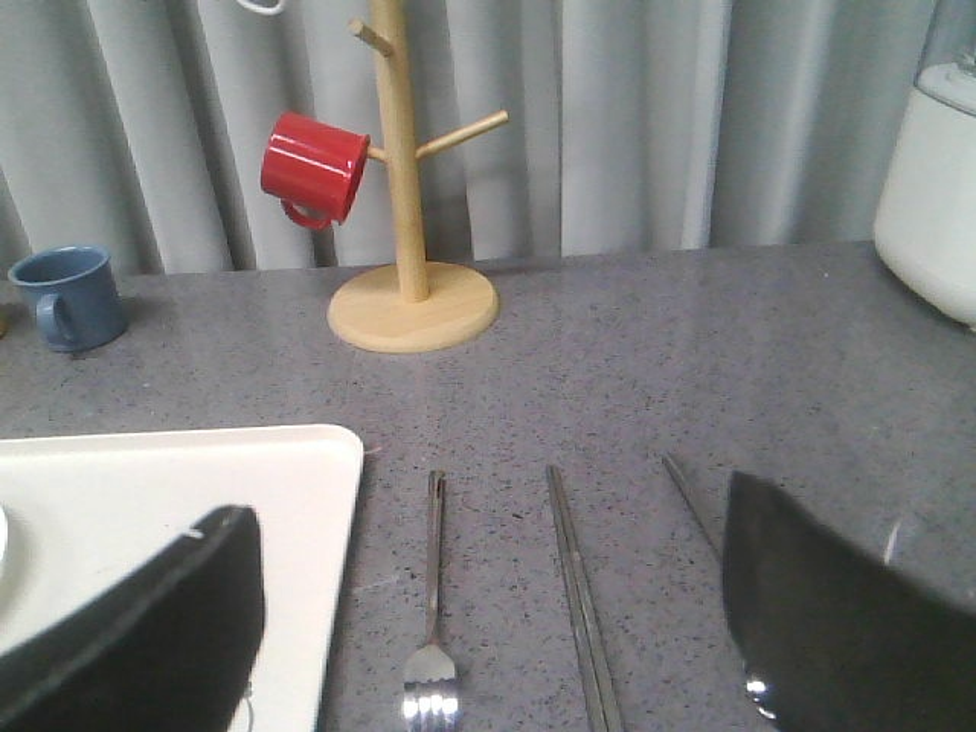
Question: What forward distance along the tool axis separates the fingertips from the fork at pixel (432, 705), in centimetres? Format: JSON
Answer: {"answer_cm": 16.7}

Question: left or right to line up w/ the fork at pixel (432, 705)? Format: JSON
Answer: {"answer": "left"}

